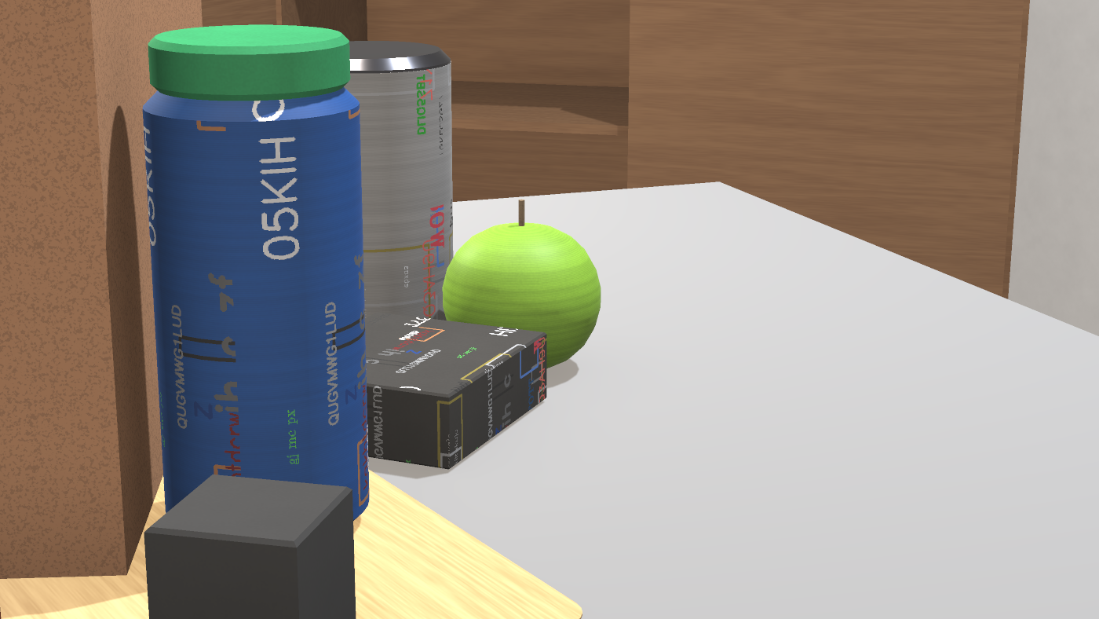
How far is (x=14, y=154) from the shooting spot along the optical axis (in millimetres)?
481

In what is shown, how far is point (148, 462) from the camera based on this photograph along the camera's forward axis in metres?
0.561

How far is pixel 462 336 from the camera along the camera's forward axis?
658 millimetres

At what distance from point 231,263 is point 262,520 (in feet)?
0.282

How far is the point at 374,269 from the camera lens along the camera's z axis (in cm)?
70.0

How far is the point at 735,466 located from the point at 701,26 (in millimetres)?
1225

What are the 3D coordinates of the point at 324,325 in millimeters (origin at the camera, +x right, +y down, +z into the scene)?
(-65, 5, 515)

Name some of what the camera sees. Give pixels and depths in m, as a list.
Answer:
- box (447,386): 0.601 m

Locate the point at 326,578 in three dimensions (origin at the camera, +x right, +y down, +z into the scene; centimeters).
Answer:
(-5.7, 6.9, 45.7)

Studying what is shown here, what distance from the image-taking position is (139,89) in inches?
21.86

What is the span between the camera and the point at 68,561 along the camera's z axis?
512 millimetres

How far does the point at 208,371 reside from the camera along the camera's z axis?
0.512 m

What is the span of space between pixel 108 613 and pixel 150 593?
48mm

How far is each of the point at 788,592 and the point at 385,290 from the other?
0.829ft

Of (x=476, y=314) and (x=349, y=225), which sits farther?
(x=476, y=314)

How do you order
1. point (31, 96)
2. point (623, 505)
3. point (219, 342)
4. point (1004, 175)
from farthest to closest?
point (1004, 175) > point (623, 505) > point (219, 342) > point (31, 96)

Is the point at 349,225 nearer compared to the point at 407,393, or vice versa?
the point at 349,225

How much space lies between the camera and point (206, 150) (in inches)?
19.45
